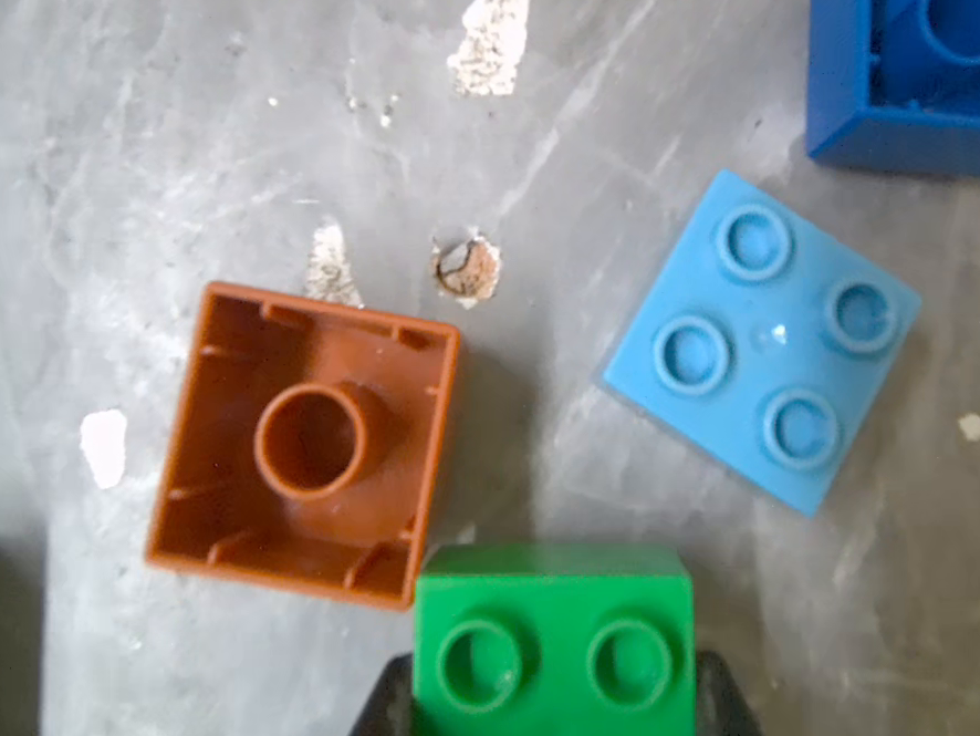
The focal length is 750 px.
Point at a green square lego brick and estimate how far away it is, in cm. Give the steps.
Pixel: (551, 631)
Edges: (415, 720), (695, 724)
Size in pixels = sqrt((695 - 415)**2 + (724 - 720)**2) = 280 px
Real size ~ 3.1 cm
Distance = focal length * real size / size in pixels = 750 * 3.1 / 280 = 8.3 cm
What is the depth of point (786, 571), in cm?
11.3
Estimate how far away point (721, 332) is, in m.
0.10
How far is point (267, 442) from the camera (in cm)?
9.3
